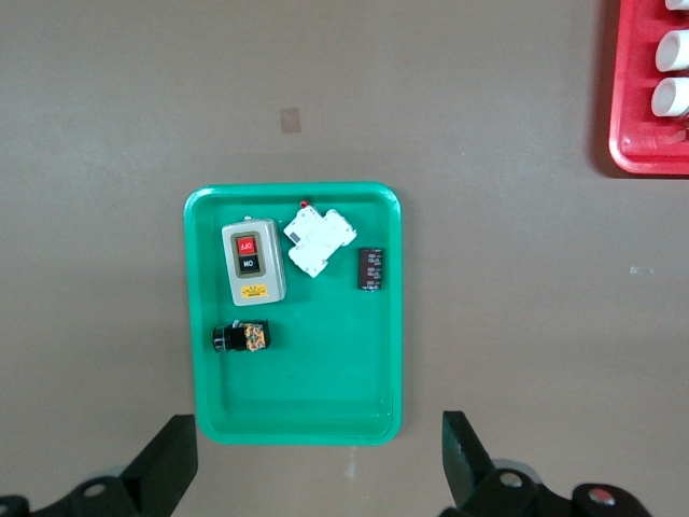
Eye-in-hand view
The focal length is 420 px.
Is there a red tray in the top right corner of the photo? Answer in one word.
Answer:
Yes
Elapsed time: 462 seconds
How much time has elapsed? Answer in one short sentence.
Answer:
The elapsed time is 462 seconds.
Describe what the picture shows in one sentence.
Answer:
A robot gripper's black fingers are seen over a grey surface with a tray of small electrical parts, while part of another tray holding white-ended items shows in the corner.
If I'm looking through this camera, how far away is pixel x=237, y=425? [m] Digits only.
Answer:
0.552
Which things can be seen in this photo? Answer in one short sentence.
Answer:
There are two trays, a switch box with two buttons, a white plastic part, a dark cylinder, a black part with a clear end, some white-ended items and two black gripper fingers.
